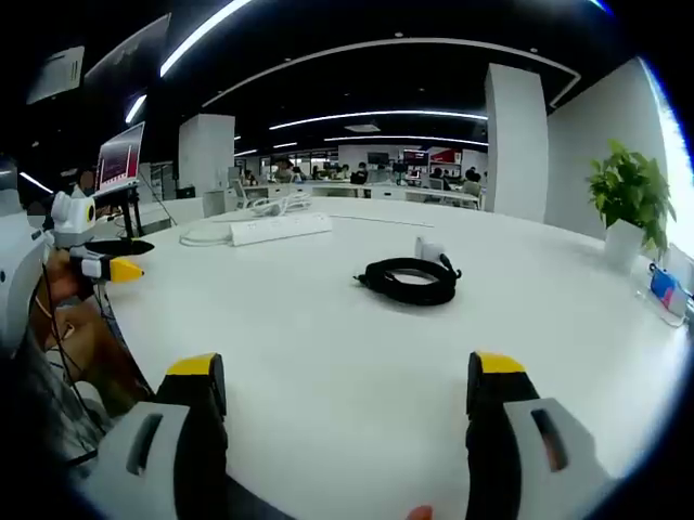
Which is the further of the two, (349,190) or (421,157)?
(421,157)

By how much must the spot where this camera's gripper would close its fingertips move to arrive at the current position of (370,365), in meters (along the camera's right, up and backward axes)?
(0.006, -0.018, -0.017)

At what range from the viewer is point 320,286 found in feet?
0.85

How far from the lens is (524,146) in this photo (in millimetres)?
1840

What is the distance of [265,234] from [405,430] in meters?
0.39

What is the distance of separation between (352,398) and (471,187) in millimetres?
3801

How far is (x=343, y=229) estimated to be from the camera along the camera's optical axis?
0.52 m

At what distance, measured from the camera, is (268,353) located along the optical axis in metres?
0.15

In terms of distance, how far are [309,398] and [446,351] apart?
4.21 inches

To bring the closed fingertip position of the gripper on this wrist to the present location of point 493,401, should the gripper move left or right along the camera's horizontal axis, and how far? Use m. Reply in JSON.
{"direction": "right", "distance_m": 0.046}

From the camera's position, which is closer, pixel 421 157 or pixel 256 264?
pixel 256 264

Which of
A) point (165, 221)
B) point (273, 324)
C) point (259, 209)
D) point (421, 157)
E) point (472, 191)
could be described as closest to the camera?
point (273, 324)

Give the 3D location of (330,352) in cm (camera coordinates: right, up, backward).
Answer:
(-1.1, -6.9, -15.7)

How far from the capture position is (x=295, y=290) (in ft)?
0.81

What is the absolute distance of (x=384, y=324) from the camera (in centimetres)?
19.2

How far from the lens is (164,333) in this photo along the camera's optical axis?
14.9 cm

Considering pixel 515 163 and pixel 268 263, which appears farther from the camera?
pixel 515 163

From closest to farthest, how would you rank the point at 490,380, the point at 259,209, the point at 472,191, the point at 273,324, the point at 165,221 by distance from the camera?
1. the point at 490,380
2. the point at 273,324
3. the point at 259,209
4. the point at 165,221
5. the point at 472,191

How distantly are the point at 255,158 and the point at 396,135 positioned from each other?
12.286 feet

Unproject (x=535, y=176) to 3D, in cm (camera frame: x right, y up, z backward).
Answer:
(224.0, 97.7, -188.1)

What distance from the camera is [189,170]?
3725mm

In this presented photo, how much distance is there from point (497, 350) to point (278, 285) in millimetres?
236

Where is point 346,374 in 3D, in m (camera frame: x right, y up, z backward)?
(0.000, -0.076, -0.136)

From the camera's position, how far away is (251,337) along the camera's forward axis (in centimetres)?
16.5

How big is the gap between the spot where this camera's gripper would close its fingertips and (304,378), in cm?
4.4

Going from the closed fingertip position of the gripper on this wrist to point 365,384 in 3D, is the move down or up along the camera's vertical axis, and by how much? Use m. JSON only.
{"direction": "down", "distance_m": 0.024}

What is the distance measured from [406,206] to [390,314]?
2.655 ft
